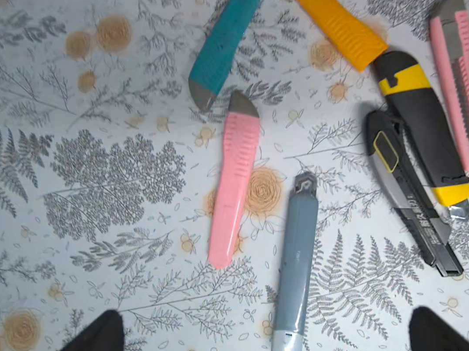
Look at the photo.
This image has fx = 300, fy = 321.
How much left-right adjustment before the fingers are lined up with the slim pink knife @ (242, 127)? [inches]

0.8 inches left.

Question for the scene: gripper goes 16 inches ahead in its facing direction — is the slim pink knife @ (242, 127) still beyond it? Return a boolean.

False

